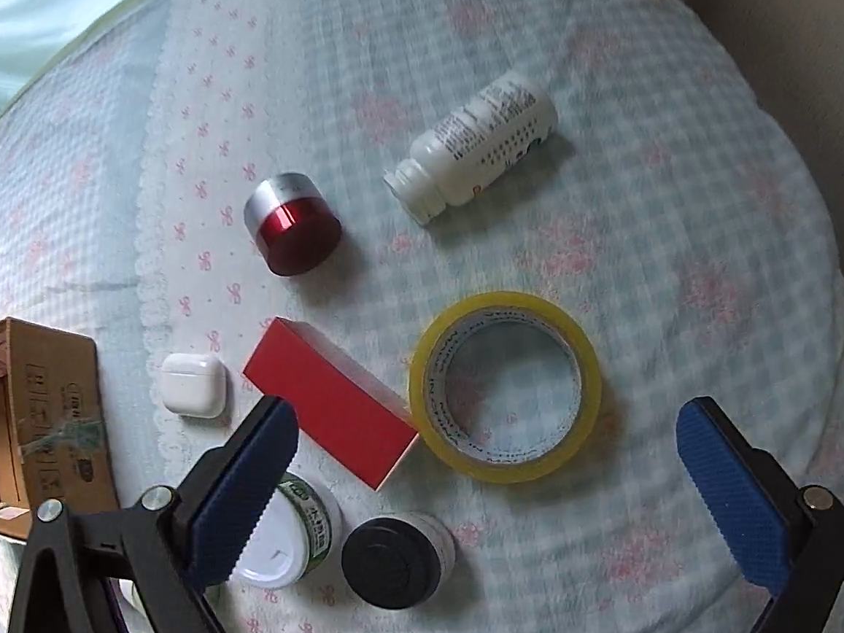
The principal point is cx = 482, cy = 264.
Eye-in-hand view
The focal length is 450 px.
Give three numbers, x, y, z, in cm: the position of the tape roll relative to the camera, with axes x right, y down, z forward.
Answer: 0.5, 9.8, 21.8
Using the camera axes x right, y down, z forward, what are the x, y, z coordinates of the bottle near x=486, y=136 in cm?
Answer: 0.1, -8.3, 25.9
